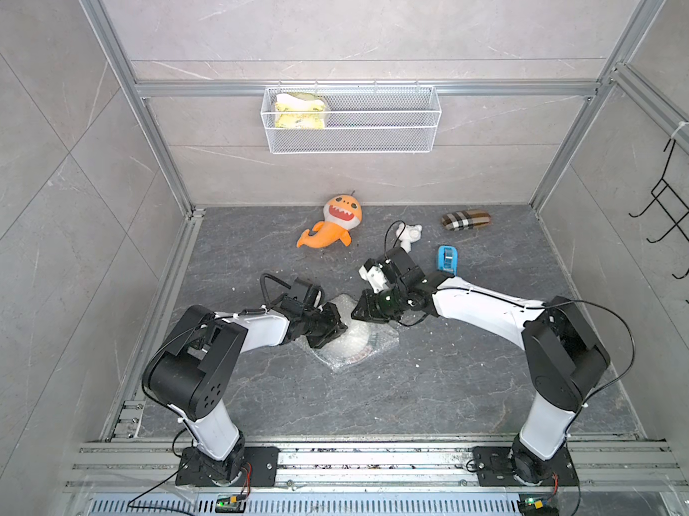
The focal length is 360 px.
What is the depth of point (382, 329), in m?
0.917
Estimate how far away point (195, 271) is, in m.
1.068
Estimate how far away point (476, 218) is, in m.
1.143
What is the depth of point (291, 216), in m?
1.205
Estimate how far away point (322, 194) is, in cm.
120.2
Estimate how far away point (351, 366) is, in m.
0.866
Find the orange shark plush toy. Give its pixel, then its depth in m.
(342, 213), 1.095 m
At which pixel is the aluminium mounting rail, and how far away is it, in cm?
(123, 467), 76.5 cm
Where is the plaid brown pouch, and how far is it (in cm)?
(461, 219), 114.4 cm
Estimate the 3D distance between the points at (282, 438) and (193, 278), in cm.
51.4
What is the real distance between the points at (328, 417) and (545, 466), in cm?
42.5
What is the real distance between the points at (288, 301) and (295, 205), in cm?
53.5
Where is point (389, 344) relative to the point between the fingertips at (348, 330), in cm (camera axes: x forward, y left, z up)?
-2.6, -10.1, -2.7
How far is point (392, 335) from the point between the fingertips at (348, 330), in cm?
11.2
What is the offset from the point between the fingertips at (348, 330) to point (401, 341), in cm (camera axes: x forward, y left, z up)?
-0.2, -13.3, -2.6
